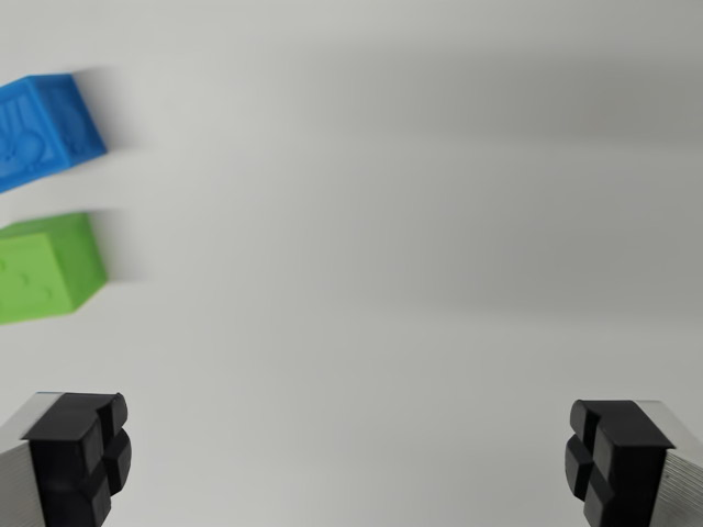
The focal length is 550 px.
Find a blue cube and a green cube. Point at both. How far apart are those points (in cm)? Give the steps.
Blue cube: at (49, 134), depth ≈ 31.9 cm
Green cube: at (52, 269), depth ≈ 34.4 cm
Gap in the image plane ≈ 7.8 cm
Depth gap = 34.4 - 31.9 = 2.5 cm
Distance = sqrt(gap in the image plane^2 + depth gap^2) = sqrt(7.8^2 + 2.5^2) = 8.2 cm
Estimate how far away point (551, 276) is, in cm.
40.3
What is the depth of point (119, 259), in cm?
39.5
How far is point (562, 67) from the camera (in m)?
0.36
